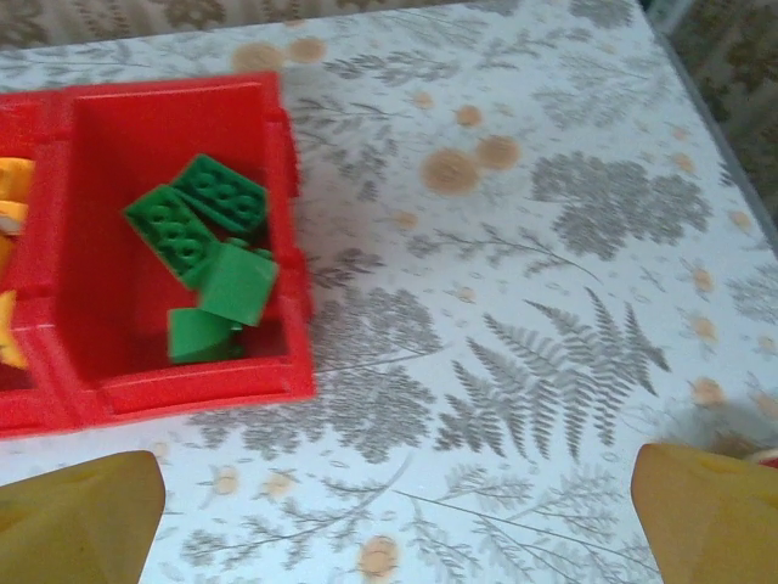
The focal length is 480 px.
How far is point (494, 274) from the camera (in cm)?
31.7
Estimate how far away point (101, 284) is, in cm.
25.7
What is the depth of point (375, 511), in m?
0.26
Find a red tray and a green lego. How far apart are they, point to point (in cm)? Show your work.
Red tray: at (95, 292), depth ≈ 25.0 cm
Green lego: at (182, 242), depth ≈ 28.7 cm
Offset in the image plane ≈ 4.3 cm
Depth offset = 28.7 − 25.0 = 3.7 cm
Straight-line distance = √(offset in the image plane² + depth offset²) = √(4.3² + 3.7²) = 5.7 cm
